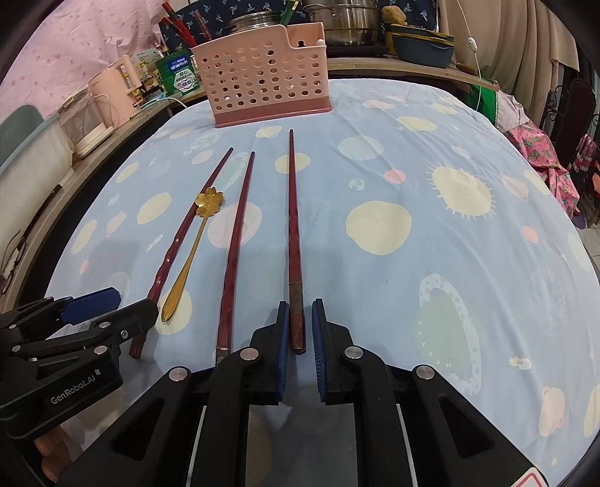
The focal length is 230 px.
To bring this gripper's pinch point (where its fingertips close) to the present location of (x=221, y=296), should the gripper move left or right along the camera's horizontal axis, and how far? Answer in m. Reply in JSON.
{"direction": "left", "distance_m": 0.051}

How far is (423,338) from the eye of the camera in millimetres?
104

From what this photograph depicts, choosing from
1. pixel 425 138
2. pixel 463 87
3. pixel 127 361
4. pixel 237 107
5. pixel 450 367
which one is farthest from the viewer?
pixel 463 87

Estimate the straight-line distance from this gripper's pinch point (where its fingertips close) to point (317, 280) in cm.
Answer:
2.2

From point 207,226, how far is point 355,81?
1.537 ft

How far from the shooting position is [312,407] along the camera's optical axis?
0.09 m

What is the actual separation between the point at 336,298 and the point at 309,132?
206 millimetres

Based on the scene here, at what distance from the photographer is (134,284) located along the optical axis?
154 mm

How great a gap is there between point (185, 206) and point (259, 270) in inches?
4.55

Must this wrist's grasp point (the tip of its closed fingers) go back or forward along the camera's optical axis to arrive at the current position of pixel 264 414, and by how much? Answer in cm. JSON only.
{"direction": "back", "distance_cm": 3.6}

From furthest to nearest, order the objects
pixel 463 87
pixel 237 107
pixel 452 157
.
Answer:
pixel 463 87 → pixel 237 107 → pixel 452 157

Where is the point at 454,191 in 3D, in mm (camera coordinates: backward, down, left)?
(-161, -51, -129)

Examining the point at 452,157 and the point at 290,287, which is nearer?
the point at 290,287

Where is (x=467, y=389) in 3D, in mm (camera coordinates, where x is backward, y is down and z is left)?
(-81, 71, -86)

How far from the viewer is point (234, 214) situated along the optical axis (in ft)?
0.59

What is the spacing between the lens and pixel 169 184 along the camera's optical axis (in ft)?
0.76

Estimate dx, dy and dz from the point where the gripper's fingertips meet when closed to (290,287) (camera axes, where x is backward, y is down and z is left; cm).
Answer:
(-0.3, -1.6, 0.8)

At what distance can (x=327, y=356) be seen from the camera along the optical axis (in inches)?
2.94

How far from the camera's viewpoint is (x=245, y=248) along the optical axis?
0.16m

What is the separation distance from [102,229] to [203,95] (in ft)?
1.96

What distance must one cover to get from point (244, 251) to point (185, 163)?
0.612 ft

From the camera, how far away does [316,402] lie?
0.09 meters

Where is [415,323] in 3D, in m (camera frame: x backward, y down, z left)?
(-0.110, 0.038, -0.061)

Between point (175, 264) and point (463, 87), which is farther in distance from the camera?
point (463, 87)

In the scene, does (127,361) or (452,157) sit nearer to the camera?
(127,361)

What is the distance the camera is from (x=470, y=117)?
0.26 meters

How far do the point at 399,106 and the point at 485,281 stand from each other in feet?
0.98
